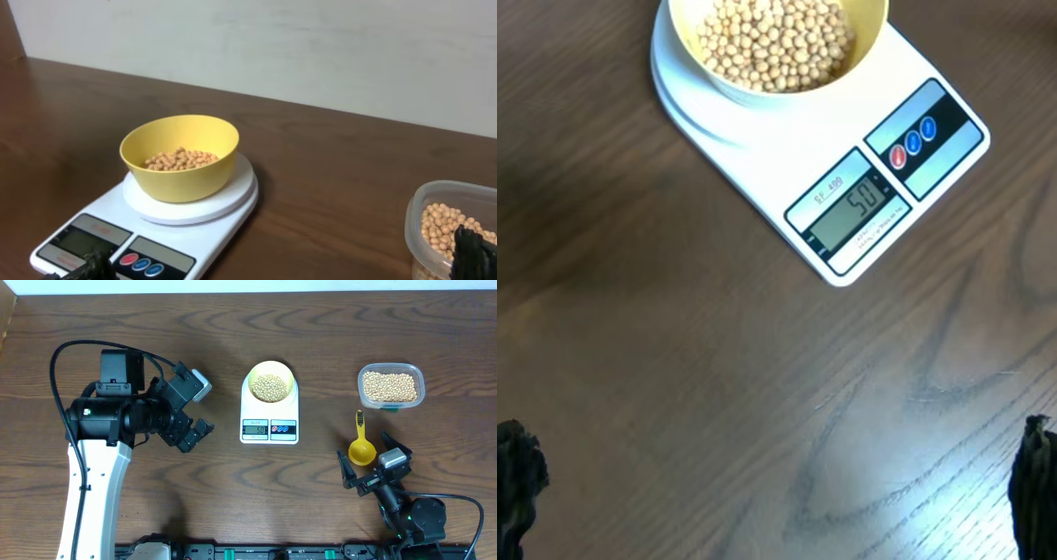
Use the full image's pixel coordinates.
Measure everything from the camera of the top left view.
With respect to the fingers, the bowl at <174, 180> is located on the left.
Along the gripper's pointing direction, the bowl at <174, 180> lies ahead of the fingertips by 19.3 centimetres.
